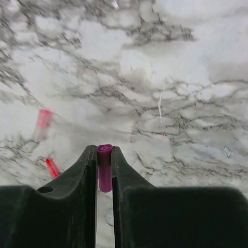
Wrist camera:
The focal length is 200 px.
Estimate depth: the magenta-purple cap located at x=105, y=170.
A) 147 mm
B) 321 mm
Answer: A
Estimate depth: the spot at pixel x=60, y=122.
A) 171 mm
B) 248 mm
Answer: B
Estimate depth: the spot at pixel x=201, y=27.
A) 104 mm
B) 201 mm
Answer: B
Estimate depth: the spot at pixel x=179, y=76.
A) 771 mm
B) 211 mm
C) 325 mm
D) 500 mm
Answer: B
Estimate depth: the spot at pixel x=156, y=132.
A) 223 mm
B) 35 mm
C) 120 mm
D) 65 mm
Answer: A
